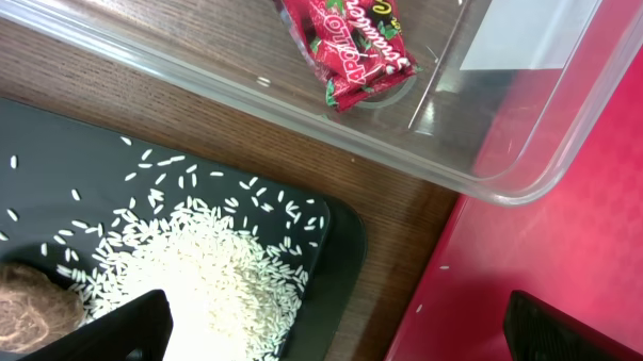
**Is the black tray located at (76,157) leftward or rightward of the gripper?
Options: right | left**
left

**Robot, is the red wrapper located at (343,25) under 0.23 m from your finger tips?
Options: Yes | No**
Yes

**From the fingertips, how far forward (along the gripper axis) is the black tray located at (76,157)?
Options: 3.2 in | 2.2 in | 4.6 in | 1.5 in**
3.2 in

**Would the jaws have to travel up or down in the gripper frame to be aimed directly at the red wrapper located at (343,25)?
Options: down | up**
up

